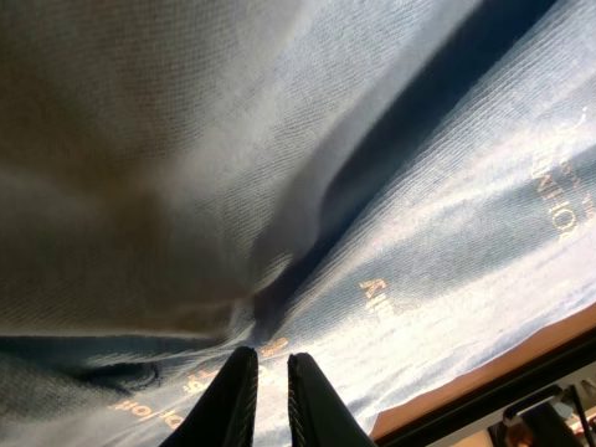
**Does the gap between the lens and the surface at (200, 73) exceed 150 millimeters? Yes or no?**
No.

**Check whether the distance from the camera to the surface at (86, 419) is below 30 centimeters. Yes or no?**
Yes.

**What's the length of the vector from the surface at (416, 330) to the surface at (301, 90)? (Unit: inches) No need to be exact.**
5 inches.

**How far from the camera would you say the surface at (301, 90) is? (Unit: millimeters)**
80 millimeters.

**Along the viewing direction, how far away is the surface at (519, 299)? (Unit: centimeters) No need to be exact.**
20 centimeters.

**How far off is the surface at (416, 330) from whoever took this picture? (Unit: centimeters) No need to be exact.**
18 centimeters.

